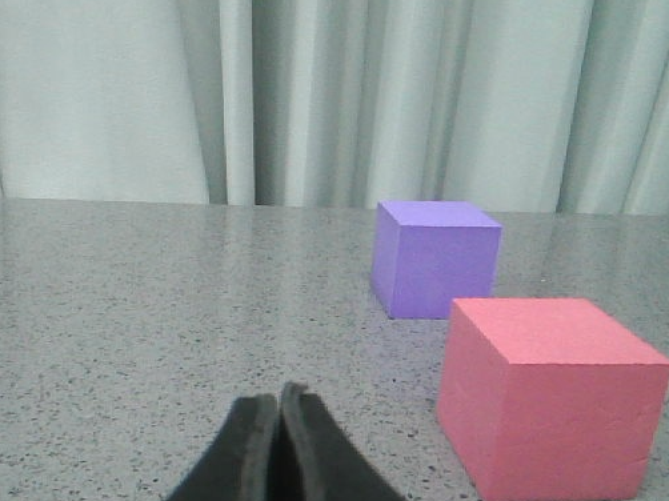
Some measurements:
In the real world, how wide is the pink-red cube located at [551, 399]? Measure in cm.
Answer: That'd be about 8.5 centimeters.
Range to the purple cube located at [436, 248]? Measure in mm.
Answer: Depth: 386 millimeters.
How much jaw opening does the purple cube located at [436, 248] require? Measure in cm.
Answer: I'd estimate 7.8 centimeters.
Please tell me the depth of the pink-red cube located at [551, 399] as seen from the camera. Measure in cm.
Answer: Looks like 23.1 centimeters.
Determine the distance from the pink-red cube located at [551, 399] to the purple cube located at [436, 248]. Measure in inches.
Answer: I get 6.6 inches.
